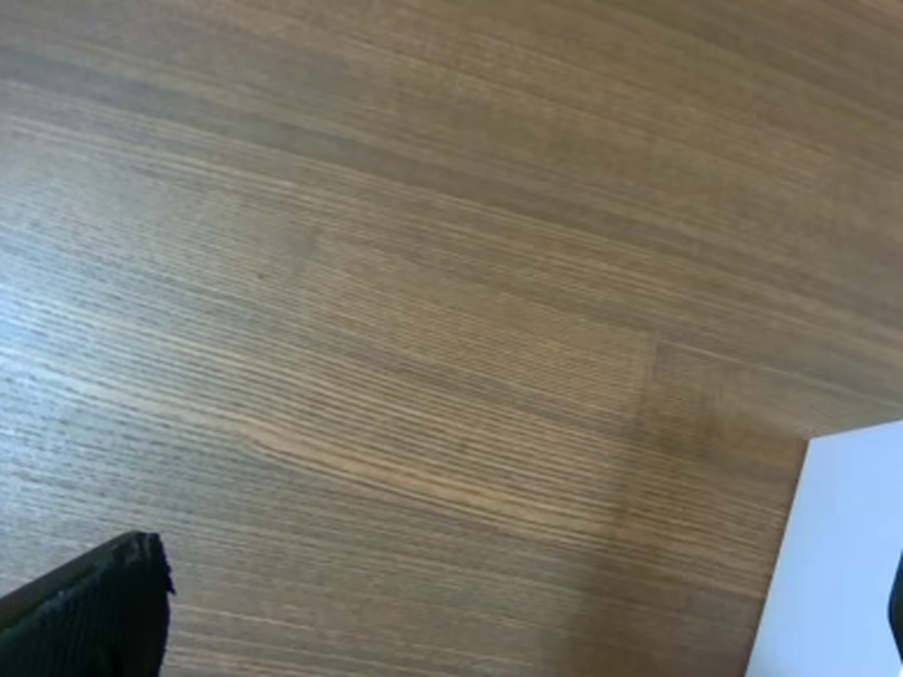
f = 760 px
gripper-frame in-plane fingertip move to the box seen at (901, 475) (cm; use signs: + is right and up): [14.3, -11.7]
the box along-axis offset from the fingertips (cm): 16.4
